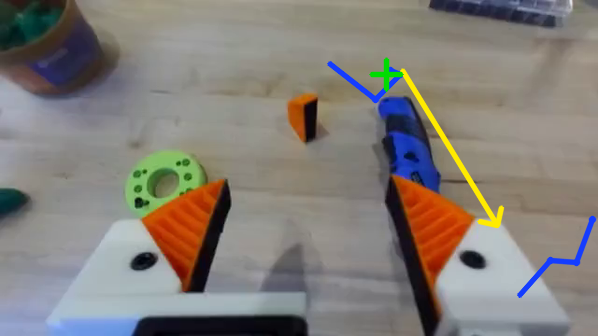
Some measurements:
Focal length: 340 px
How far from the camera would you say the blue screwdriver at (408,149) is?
15.3 in

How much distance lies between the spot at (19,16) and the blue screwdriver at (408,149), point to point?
19.4 in

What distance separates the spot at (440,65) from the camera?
19.1 in

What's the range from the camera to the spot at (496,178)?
16.3 in

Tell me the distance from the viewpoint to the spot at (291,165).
16.7 in

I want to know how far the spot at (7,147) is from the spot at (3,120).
1.8 in

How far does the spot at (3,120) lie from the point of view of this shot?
18.0 in

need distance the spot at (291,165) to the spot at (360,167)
3.3 in

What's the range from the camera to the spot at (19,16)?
16.3 in

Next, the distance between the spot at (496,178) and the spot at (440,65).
7.0 in

